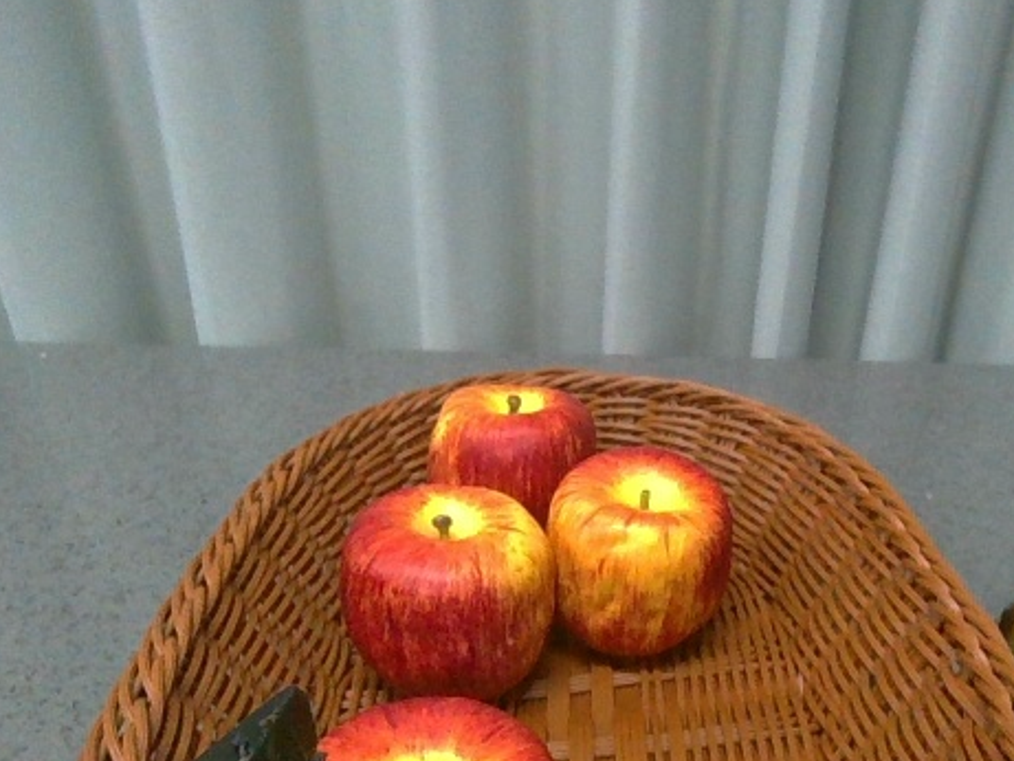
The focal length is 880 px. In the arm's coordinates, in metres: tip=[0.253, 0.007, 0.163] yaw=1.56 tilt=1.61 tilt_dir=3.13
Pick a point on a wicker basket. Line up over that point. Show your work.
Wicker basket: at (918, 612)
Spot straight below the gripper: below the picture
Gap right in the picture ≈ 0.095 m
Gap up in the picture ≈ 0.145 m
Picture right, in the arm's axes = (cos(yaw), sin(yaw)) = (cos(1.56), sin(1.56)) = (0.011, 1.000)
Picture up, in the arm's axes = (-sin(yaw), cos(yaw)) = (-1.000, 0.011)
Move = gap right × picture right + gap up × picture up = 0.095 × (0.011, 1.000) + 0.145 × (-1.000, 0.011) = (-0.144, 0.097) m
Target = tip + move = (0.253, 0.007) + (-0.144, 0.097) = (0.109, 0.104) m
Length of the move = √((-0.144)² + 0.097²) = 0.174 m
Lined up before moving (within 0.02 m)? 0.174 ≥ 0.02, so no
